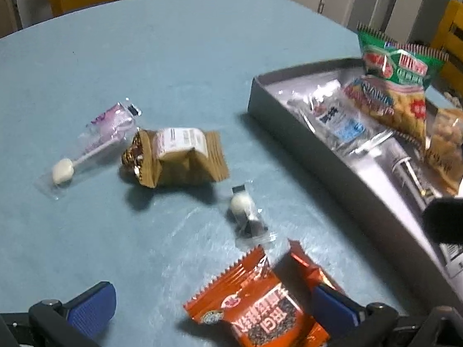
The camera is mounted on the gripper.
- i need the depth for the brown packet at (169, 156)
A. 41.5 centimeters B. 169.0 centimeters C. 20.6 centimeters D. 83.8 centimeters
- C
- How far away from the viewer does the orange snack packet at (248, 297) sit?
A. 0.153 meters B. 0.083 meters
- A
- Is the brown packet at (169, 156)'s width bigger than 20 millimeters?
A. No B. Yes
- B
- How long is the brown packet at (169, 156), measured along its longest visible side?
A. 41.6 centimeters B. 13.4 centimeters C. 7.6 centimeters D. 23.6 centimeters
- C
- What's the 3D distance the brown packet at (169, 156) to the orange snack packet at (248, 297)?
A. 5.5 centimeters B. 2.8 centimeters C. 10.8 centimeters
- C
